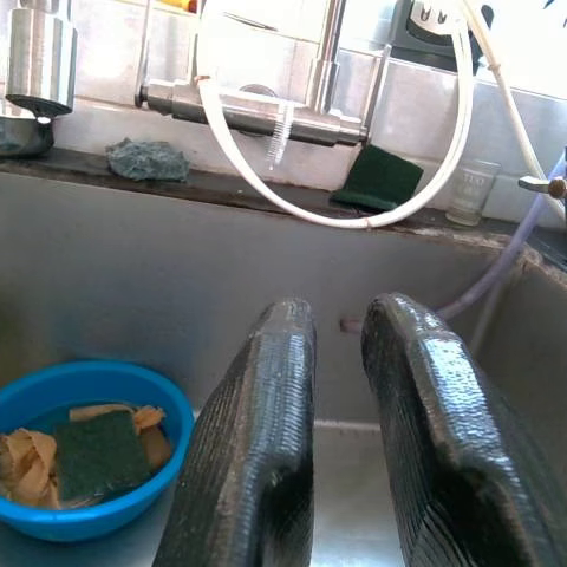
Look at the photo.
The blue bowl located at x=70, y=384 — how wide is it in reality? 15.8 centimeters
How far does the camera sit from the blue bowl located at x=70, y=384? 41.7 centimeters
